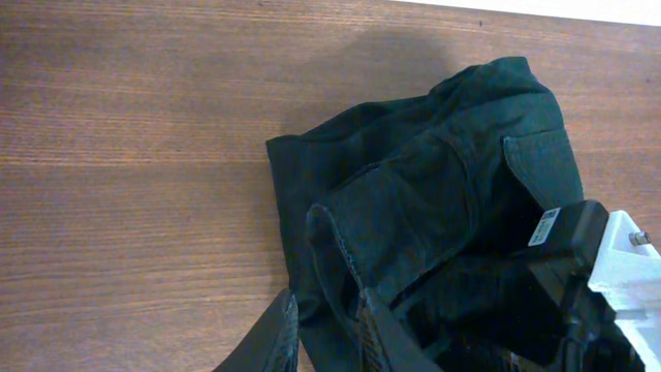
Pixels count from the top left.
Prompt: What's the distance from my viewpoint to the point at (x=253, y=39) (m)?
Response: 0.271 m

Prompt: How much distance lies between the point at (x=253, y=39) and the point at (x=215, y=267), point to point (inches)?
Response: 7.1 in

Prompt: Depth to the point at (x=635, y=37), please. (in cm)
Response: 37.8 cm

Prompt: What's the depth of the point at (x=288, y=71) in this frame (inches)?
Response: 10.8 in

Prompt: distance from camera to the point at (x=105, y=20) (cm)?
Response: 24.6 cm

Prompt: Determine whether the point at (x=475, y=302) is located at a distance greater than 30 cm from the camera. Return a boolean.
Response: False

